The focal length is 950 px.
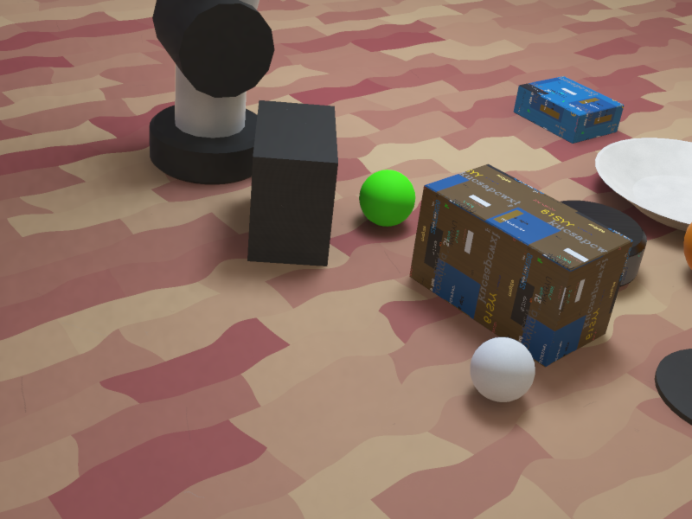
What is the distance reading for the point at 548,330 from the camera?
618mm

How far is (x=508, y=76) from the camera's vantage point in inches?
43.08

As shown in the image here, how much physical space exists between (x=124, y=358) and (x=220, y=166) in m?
0.241

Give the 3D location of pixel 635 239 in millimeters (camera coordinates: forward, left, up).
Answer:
(720, -218, 15)

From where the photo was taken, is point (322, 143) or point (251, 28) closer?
point (322, 143)

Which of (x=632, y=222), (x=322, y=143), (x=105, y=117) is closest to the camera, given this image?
(x=322, y=143)

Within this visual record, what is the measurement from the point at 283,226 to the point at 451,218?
12.3 cm

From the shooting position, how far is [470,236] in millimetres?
647

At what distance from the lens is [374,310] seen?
0.666 m

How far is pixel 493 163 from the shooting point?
89.1 cm

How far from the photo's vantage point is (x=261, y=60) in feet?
2.503

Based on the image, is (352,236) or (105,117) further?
(105,117)

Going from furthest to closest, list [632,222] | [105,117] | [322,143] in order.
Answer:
[105,117], [632,222], [322,143]

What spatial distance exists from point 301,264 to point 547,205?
184 mm

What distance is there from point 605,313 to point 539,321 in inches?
2.43

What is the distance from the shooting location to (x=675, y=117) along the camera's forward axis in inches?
40.88

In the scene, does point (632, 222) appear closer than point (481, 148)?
Yes

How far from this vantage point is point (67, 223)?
2.377 ft

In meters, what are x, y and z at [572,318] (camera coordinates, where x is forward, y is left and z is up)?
(0.622, -0.147, -0.039)

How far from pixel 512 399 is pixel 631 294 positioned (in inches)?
7.36

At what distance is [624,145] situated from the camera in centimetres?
90.1

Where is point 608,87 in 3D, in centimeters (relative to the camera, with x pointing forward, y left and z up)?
(109.6, -30.1, 19.7)

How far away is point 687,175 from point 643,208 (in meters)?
0.129
